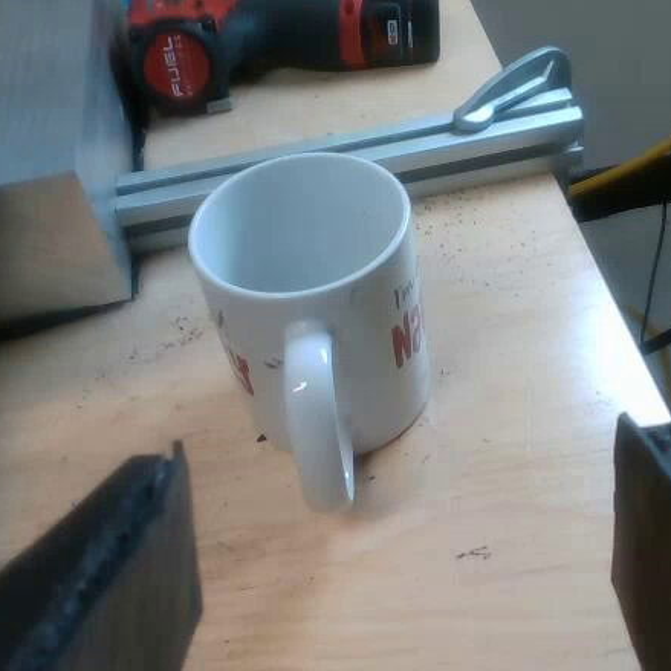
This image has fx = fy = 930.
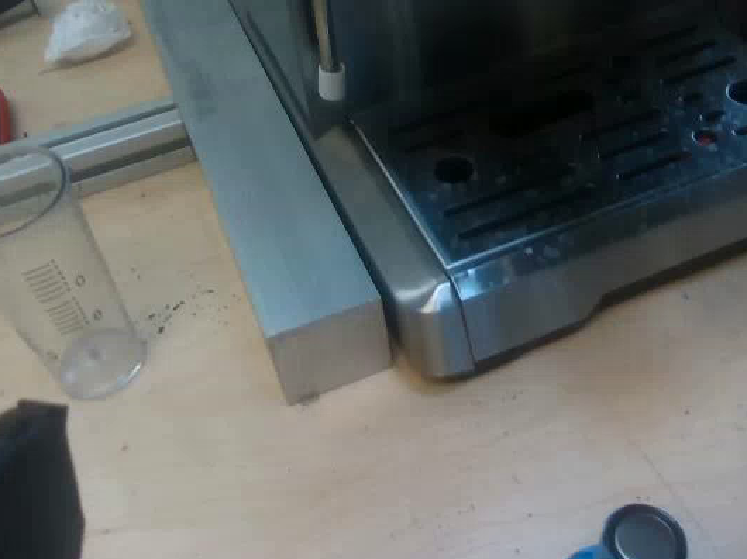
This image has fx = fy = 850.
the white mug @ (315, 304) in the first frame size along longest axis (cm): 12.1
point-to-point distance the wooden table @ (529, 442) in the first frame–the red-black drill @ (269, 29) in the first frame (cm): 32.2
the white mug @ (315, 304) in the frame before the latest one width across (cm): 7.6
